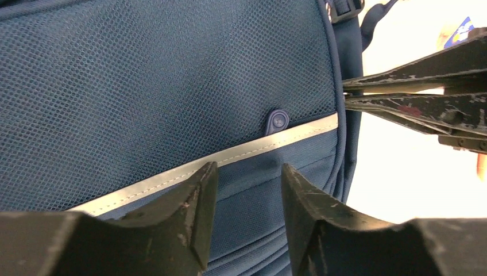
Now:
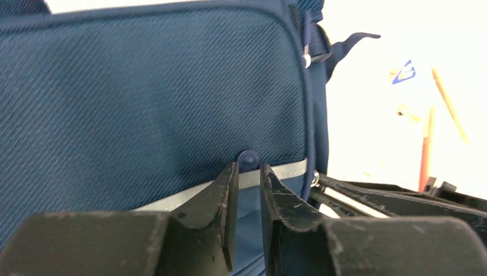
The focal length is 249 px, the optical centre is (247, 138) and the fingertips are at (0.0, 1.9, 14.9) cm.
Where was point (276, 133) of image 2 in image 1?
[305, 90]
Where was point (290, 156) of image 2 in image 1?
[321, 111]
